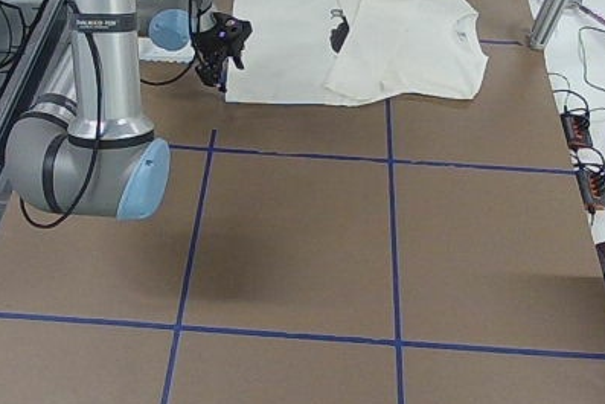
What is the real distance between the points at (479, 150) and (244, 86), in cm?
56.4
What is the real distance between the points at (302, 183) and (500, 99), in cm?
53.7
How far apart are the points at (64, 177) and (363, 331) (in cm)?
58.3
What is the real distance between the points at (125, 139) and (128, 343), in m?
0.446
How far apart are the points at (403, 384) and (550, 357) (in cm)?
27.0
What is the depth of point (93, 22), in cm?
69.2
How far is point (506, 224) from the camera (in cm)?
115.0
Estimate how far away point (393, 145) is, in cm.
126.1
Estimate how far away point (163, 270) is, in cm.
108.6
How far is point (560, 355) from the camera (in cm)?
99.5
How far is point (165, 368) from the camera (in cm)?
98.0
